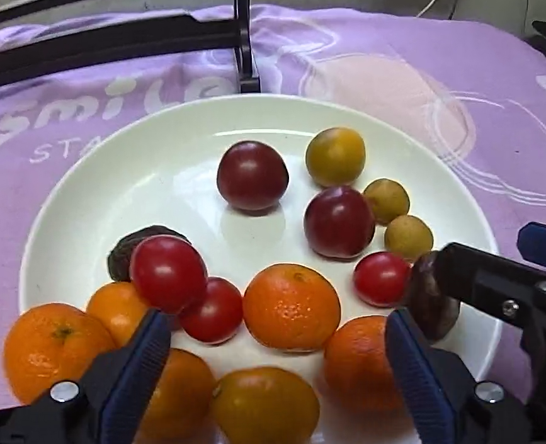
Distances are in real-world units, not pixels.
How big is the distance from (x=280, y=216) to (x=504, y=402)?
18.0 cm

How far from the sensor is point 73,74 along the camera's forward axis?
35.2cm

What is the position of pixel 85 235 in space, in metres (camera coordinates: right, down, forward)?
(-0.111, 0.008, 0.210)

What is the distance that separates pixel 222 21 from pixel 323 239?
9.75 inches

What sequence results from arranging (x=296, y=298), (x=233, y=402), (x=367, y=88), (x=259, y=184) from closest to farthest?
(x=233, y=402)
(x=296, y=298)
(x=259, y=184)
(x=367, y=88)

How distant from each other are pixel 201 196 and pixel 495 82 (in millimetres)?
346

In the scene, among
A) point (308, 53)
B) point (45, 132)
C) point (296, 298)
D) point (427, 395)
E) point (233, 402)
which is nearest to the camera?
point (427, 395)

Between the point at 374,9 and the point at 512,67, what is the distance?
670mm

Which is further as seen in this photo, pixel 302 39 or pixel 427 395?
pixel 302 39

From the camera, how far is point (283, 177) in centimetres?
22.3

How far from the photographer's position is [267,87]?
34.1 cm

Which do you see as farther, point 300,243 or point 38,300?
point 300,243

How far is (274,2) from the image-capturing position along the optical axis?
0.896 m

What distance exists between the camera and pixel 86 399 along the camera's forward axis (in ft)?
0.239

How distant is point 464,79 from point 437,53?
5.5 centimetres

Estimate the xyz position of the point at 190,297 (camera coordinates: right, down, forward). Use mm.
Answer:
(-33, 31, 153)

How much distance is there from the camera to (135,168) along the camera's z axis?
24.4 centimetres

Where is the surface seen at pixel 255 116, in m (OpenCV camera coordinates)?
(-0.012, -0.076, 0.274)

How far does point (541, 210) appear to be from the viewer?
0.806ft

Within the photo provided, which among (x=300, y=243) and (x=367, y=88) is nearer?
(x=300, y=243)

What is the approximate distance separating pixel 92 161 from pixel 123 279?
9.8cm

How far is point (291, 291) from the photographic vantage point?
0.160m

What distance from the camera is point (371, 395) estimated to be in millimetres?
140
